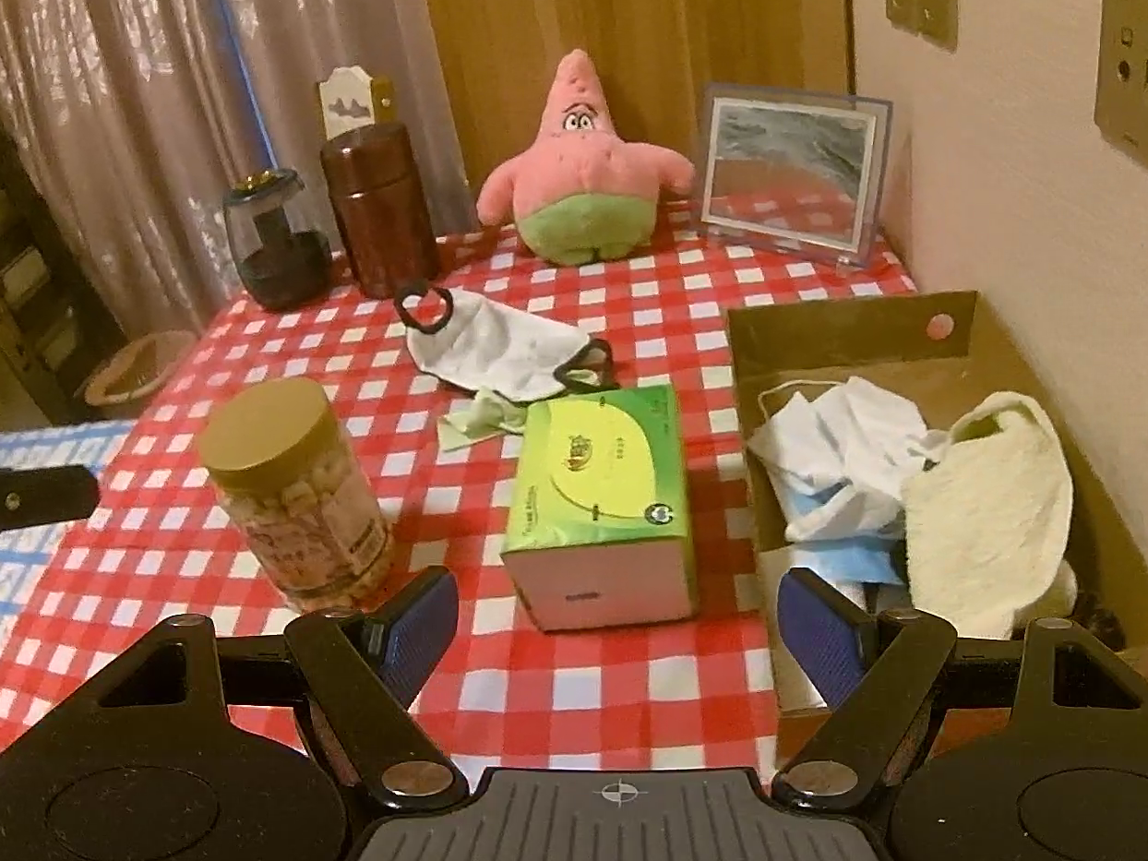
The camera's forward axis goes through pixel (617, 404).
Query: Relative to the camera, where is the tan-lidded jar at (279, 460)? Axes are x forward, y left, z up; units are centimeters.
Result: [36.6, 19.6, -2.8]
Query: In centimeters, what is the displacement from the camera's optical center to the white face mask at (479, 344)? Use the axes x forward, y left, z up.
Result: [62.1, 12.6, 6.2]
